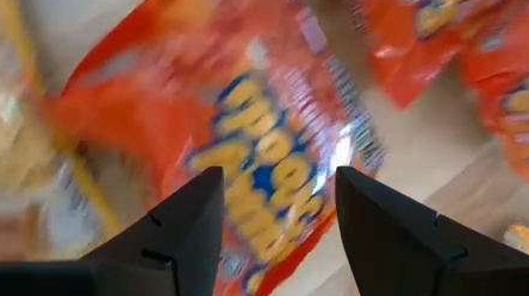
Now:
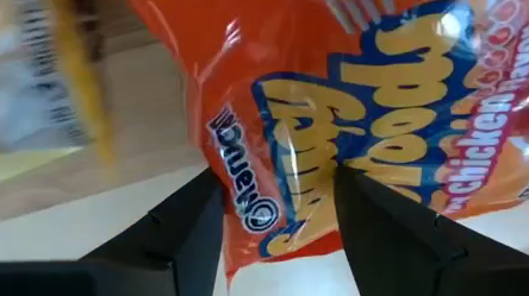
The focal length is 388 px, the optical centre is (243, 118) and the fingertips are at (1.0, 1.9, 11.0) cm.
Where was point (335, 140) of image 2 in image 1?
[256, 184]
